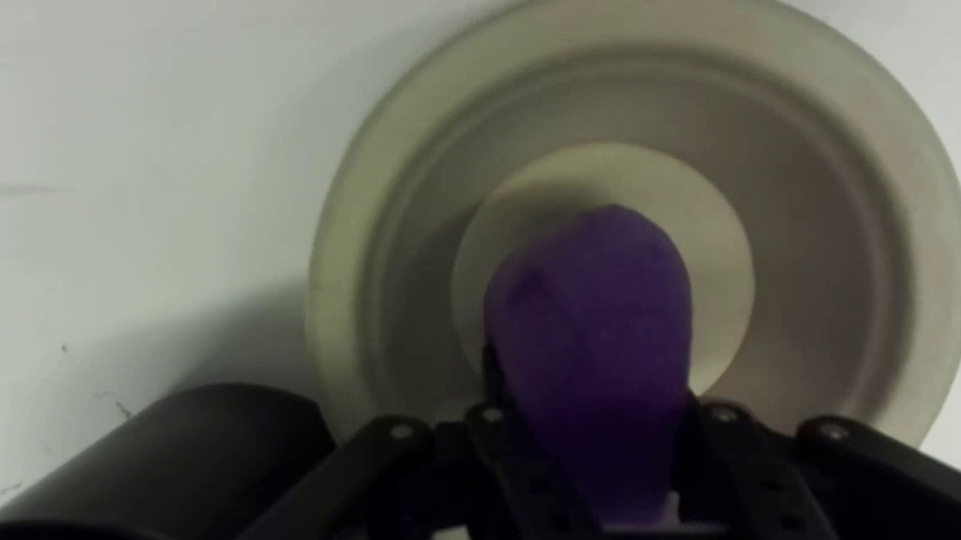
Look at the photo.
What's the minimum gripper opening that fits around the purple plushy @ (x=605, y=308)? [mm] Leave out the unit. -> 40
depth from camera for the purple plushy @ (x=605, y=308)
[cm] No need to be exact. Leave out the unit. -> 13
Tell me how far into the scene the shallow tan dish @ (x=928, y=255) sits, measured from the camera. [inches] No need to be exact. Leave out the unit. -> 6
